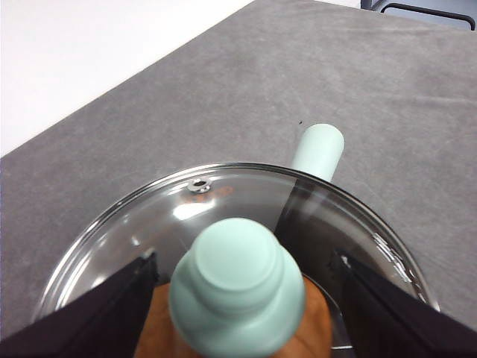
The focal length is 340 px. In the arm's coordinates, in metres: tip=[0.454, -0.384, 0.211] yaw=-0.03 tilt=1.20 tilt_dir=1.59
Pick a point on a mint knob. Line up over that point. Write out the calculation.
Mint knob: pixel (238, 287)
Going straight down, the gripper lands at: (246, 260)
Offset right in the picture ≈ -0.002 m
Offset up in the picture ≈ -0.016 m
Picture right, in the arm's axes = (cos(yaw), sin(yaw)) = (cos(-0.03), sin(-0.03)) = (1.000, -0.030)
Picture up, in the arm's axes = (-sin(yaw), cos(yaw)) = (0.030, 1.000)
Move = offset right · picture right + offset up · picture up = -0.002 · (1.000, -0.030) + (-0.016) · (0.030, 1.000) = (-0.002, -0.016) m
Goal = tip + move = (0.454, -0.384) + (-0.002, -0.016) = (0.452, -0.400) m
Length of the move = √((-0.002)² + (-0.016)²) = 0.016 m
Lined up before the move (within 0.02 m)? 0.016 < 0.02, so yes
